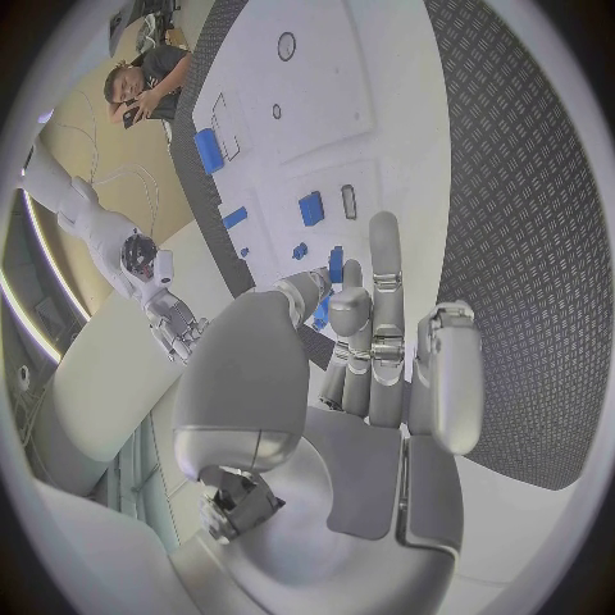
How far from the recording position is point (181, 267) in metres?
1.255

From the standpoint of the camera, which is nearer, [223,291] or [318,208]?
[318,208]

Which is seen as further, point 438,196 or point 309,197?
point 309,197

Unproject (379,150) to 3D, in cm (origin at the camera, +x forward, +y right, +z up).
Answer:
(9.5, 4.8, 8.9)

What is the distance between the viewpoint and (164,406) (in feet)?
3.855

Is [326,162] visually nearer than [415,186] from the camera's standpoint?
No

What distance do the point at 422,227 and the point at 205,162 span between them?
30.0cm

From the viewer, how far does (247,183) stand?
0.710 ft

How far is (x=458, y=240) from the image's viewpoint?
94 millimetres

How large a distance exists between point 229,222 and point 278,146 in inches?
4.80

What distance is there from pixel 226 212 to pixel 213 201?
0.337ft

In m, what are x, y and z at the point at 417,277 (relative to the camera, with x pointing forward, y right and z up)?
(0.129, 0.091, 0.023)

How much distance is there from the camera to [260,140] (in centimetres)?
15.4

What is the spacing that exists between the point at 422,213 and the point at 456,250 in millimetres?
36

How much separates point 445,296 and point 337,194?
118 mm

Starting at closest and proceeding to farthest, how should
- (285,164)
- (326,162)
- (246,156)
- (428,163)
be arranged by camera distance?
(428,163), (326,162), (285,164), (246,156)

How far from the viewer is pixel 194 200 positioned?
43.9 centimetres

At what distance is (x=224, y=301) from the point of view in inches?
62.07

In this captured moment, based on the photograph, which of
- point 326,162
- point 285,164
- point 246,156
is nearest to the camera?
point 326,162

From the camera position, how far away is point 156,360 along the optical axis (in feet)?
3.875

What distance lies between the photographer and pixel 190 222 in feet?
4.137

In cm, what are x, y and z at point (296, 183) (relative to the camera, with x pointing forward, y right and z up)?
(15.9, -1.4, 10.4)

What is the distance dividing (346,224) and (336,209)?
15 mm
